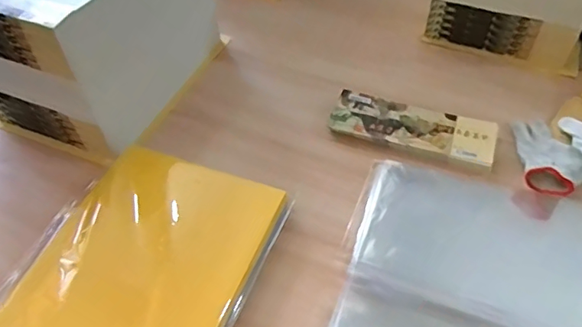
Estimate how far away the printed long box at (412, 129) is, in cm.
81.8
